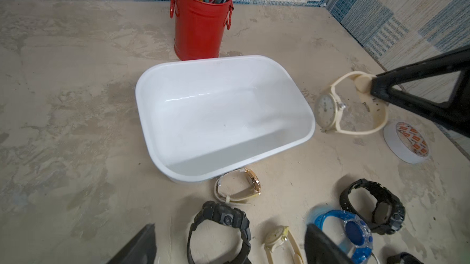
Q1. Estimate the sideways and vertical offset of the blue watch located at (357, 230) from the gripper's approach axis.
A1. Right: 0.176 m / down: 0.140 m

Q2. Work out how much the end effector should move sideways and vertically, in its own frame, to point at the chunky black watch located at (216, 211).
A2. Left: 0.017 m / down: 0.072 m

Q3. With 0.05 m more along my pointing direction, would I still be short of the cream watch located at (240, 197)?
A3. Yes

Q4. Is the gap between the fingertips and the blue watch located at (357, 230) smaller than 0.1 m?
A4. No

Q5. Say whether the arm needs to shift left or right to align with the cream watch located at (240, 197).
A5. Right

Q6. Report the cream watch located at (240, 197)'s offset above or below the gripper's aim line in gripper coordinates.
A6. Down: 0.105 m

